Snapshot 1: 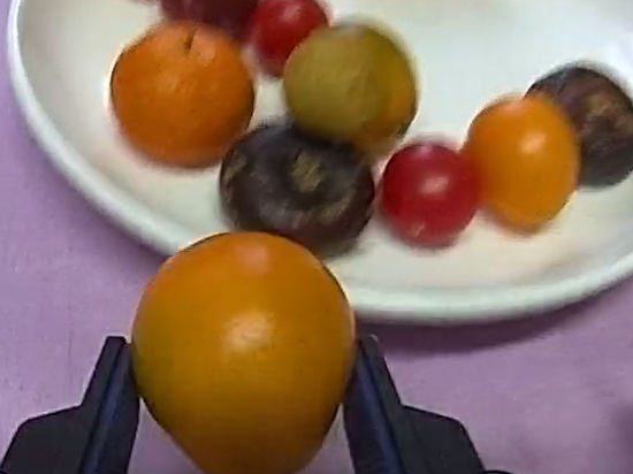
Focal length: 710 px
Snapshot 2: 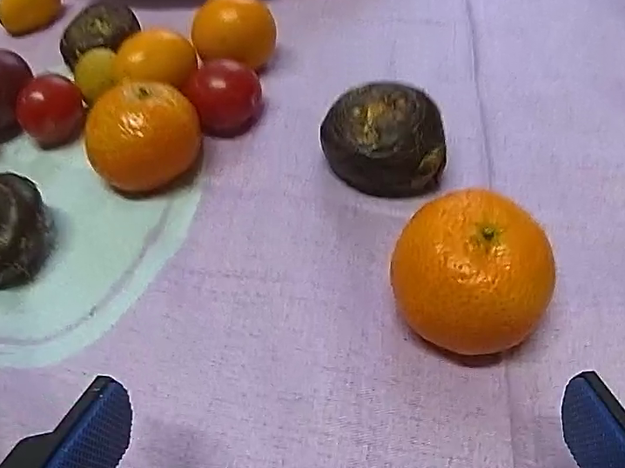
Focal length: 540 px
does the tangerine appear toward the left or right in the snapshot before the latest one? left
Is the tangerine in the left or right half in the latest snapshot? right
